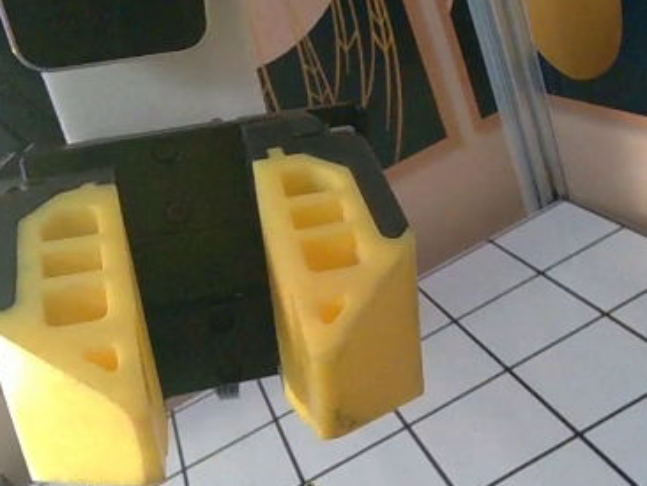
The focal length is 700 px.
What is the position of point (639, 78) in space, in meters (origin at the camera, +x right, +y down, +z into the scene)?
(0.279, -0.144, 0.636)

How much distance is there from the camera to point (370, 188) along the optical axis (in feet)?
0.465

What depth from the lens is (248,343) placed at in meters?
0.181

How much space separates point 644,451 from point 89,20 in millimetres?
467

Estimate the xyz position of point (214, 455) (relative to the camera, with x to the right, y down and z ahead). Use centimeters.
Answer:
(-10.5, 20.4, 65.4)

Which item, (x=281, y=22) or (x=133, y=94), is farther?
(x=281, y=22)

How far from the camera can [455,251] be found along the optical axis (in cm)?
86.2

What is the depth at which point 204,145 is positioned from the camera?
0.164 metres

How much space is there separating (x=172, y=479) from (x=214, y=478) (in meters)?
0.050

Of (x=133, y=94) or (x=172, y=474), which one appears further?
(x=172, y=474)

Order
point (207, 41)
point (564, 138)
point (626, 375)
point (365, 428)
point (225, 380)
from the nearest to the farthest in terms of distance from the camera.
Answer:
point (207, 41), point (225, 380), point (626, 375), point (365, 428), point (564, 138)

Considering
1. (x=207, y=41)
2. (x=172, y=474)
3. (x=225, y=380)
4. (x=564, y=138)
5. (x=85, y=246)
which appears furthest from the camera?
(x=564, y=138)

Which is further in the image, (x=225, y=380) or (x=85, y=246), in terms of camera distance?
(x=225, y=380)

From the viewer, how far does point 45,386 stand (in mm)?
106

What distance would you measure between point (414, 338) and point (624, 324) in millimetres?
527

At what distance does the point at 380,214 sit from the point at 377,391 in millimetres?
35

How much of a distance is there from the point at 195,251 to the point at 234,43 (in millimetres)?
50

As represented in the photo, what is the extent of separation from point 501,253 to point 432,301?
0.097 meters

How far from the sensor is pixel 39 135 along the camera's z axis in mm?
225

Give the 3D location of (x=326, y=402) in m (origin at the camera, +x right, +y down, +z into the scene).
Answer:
(0.000, 0.024, 0.106)

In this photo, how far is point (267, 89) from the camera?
0.733 metres

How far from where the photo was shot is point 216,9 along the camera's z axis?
0.161 m

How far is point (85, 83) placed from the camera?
0.160 meters
